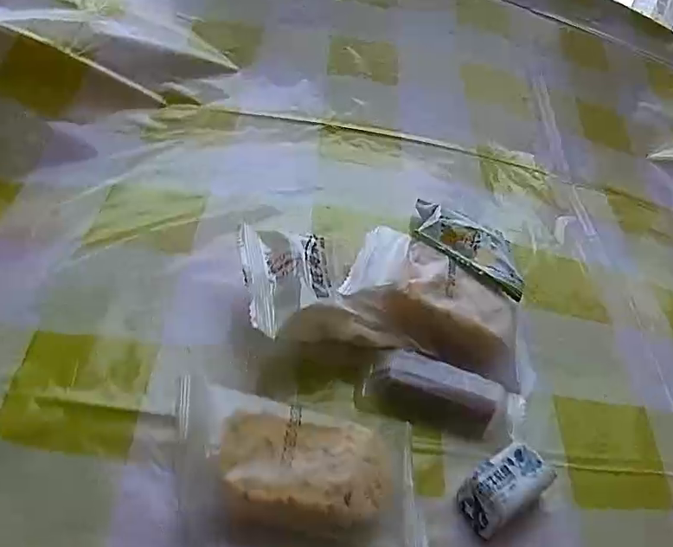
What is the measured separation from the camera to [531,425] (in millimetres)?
207

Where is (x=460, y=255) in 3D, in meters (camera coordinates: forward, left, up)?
(0.246, -0.057, 0.010)

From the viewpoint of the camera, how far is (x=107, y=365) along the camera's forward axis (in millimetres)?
192

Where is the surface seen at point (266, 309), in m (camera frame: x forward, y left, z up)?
(0.191, 0.025, -0.013)

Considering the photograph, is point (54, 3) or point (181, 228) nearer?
point (181, 228)

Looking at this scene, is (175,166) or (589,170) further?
(589,170)

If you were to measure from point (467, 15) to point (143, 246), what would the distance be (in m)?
0.398

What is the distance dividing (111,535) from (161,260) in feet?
0.438

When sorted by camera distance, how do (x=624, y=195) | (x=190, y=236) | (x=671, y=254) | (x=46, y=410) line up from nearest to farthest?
(x=46, y=410), (x=190, y=236), (x=671, y=254), (x=624, y=195)

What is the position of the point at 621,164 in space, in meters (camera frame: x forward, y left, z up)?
(0.421, -0.247, 0.110)

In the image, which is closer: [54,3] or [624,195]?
[54,3]

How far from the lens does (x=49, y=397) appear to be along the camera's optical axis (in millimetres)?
176

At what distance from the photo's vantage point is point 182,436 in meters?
0.175

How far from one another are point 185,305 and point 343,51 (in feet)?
0.960

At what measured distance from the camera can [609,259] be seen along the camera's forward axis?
0.326m

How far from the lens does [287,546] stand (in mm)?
151

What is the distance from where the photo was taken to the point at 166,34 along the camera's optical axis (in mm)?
378

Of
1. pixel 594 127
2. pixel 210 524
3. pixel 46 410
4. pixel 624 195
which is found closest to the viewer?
pixel 210 524

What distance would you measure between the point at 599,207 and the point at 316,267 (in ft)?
0.867

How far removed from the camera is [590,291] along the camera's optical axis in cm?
29.1

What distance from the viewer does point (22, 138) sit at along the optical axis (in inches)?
11.32

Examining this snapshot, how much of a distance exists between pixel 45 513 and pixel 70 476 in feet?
0.052

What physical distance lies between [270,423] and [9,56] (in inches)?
11.65
